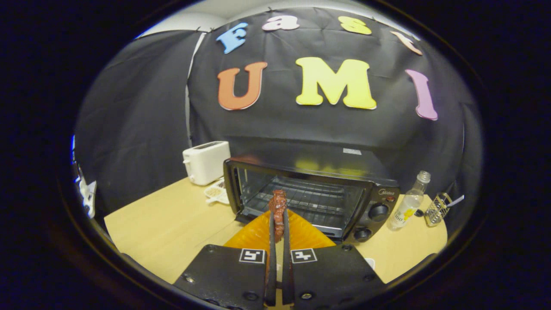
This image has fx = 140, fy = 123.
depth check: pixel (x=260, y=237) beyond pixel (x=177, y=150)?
No.
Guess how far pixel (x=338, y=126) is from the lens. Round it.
About 50cm.
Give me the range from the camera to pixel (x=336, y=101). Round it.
About 48cm.
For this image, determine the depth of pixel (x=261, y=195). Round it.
About 39cm.
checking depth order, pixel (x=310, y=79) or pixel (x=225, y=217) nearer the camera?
Pixel (x=225, y=217).
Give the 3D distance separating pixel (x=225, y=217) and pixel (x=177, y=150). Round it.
About 72cm.
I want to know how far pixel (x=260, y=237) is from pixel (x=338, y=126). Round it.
About 53cm.
